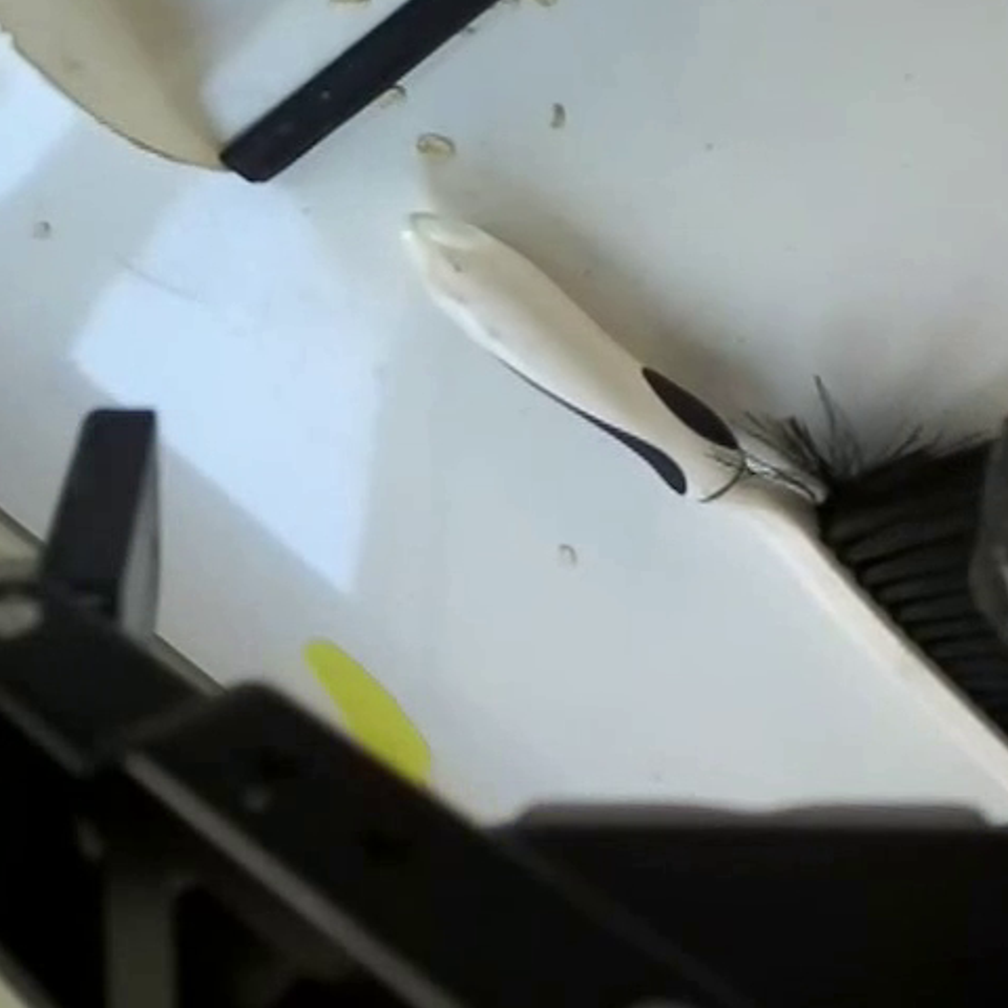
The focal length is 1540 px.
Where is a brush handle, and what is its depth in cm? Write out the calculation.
Pixel: (500, 299)
Edge pixels: (408, 225), (732, 486)
Size in the image = √((732 − 408)² + (486 − 225)²) = 416 px
Real size ≈ 12.7 cm
Distance = focal length × real size ÷ size in the image = 1540 × 12.7 ÷ 416 = 47.0 cm
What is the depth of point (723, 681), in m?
0.53
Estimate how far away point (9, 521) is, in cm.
55.1
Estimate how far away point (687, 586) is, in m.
0.50
